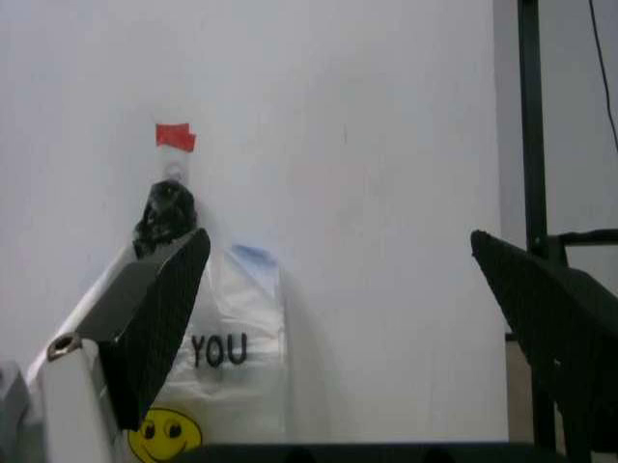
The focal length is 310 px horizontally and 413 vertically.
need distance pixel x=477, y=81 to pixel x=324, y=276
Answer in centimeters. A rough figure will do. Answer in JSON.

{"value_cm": 36}

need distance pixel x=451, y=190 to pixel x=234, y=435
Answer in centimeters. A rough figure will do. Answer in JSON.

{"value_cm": 41}

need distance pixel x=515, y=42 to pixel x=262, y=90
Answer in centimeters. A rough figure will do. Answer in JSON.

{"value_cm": 45}

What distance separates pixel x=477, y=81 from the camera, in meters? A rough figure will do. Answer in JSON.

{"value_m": 0.53}

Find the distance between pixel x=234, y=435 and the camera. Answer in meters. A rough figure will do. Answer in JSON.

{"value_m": 0.40}

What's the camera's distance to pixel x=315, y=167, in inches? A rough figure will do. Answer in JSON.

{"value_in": 20}

